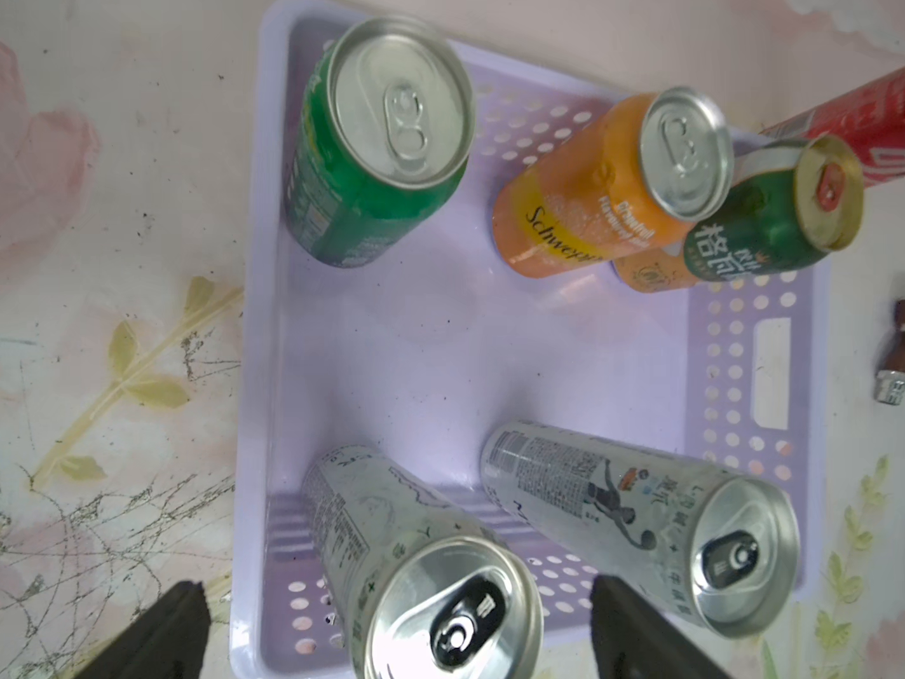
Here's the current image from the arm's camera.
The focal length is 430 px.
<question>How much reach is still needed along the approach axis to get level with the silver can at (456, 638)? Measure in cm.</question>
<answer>Around 1.1 cm</answer>
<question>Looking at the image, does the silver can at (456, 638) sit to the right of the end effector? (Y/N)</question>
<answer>Y</answer>
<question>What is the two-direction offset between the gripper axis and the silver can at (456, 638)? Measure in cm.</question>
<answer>Right 1.6 cm, down 2.9 cm</answer>
